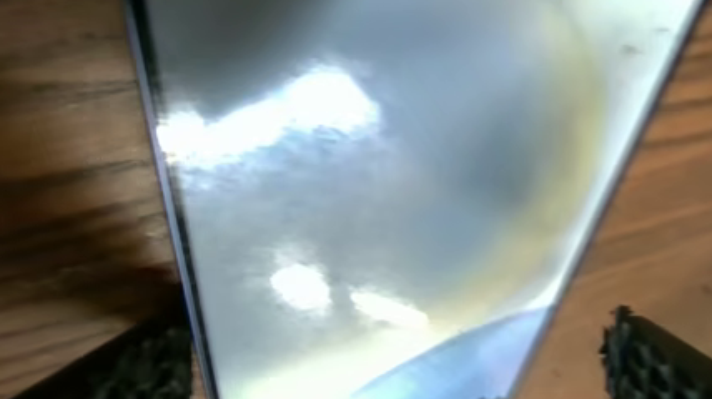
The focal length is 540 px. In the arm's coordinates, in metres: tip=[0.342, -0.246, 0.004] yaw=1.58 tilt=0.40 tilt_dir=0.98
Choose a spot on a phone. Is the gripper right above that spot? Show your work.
Phone: pixel (411, 5)
Where the gripper would land: (377, 279)
Offset right in the image ≈ 0.006 m
Offset up in the image ≈ 0.056 m
Image right, in the arm's axes = (cos(yaw), sin(yaw)) = (cos(1.58), sin(1.58)) = (-0.009, 1.000)
Image up, in the arm's axes = (-sin(yaw), cos(yaw)) = (-1.000, -0.009)
Move = offset right * image right + offset up * image up = 0.006 * (-0.009, 1.000) + 0.056 * (-1.000, -0.009) = (-0.056, 0.005) m
New position = tip + move = (0.342, -0.246) + (-0.056, 0.005) = (0.286, -0.241) m
Distance to move = sqrt((-0.056)^2 + 0.005^2) = 0.056 m
Lined up (within 0.02 m)? 0.056 >= 0.02, so no
